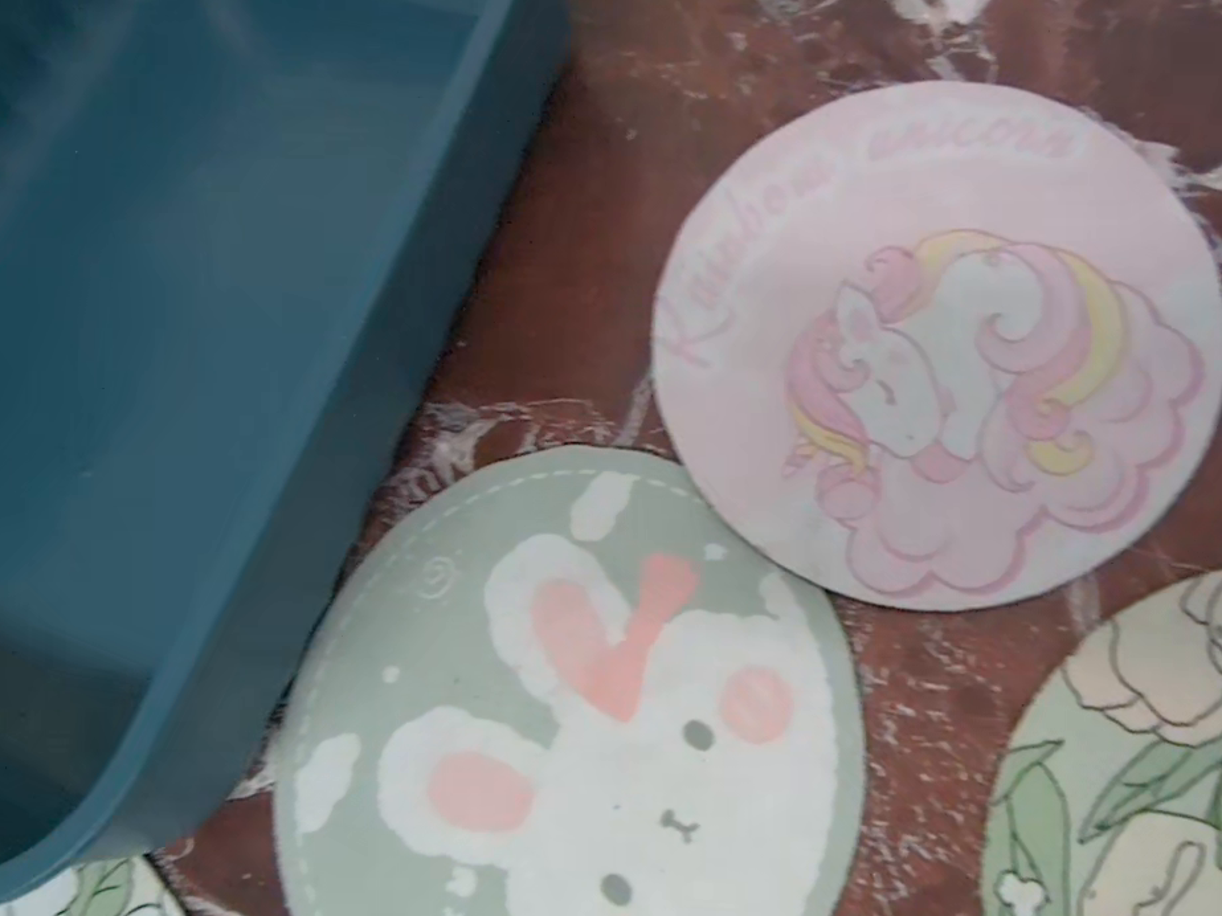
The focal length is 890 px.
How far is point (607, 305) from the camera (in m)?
0.313
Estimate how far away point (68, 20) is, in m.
0.374
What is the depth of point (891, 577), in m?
0.269
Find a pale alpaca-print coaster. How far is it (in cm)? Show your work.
Location: (939, 306)
Edge pixels: (709, 500), (1170, 192)
Apparent size = sqrt((1170 - 709)^2 + (500 - 192)^2) = 554 px
Real size: about 18.0 cm
Depth = focal length * real size / apparent size = 890 * 18.0 / 554 = 28.9 cm
